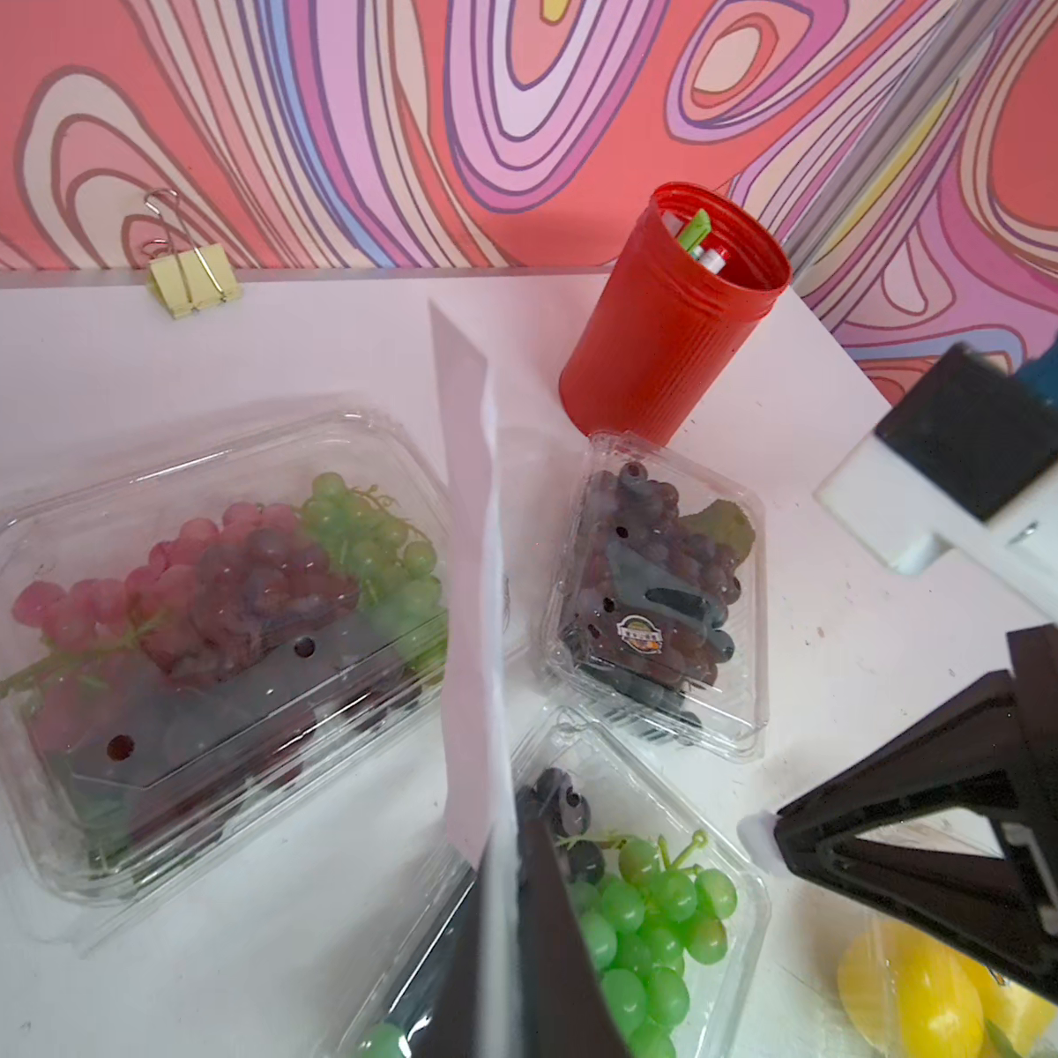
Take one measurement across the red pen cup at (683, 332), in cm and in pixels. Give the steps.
Real size ≈ 9.8 cm
Edges: (605, 288), (729, 358)
Size in pixels = √((729 − 605)² + (358 − 288)²) = 142 px
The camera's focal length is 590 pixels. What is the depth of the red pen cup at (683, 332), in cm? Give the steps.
Distance from the camera = focal length × real size ÷ size in pixels = 590 × 9.8 ÷ 142 = 40.7 cm
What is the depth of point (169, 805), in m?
0.215
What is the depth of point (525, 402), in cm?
47.7
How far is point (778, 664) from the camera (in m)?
0.421
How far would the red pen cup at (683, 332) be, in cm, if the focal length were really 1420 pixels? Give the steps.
Distance from the camera = focal length × real size ÷ size in pixels = 1420 × 9.8 ÷ 142 = 98.0 cm
